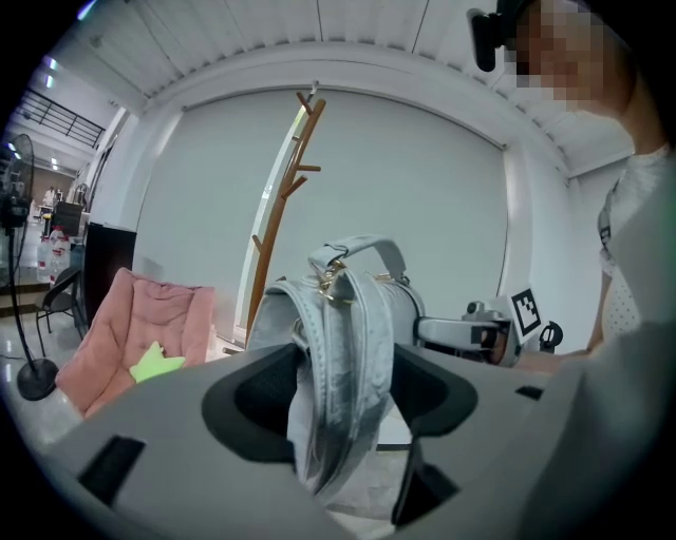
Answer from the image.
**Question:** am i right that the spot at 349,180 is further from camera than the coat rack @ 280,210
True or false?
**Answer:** True.

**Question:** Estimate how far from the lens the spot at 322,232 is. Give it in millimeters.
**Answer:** Around 903 mm.

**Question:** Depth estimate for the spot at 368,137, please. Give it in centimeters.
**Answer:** Roughly 90.8 cm.

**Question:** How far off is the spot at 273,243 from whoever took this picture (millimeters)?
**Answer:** The camera is 442 mm from the spot at 273,243.

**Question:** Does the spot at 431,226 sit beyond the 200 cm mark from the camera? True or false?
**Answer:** False.

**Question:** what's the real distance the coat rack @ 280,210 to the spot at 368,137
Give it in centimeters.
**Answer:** Roughly 95.0 cm in a straight line.

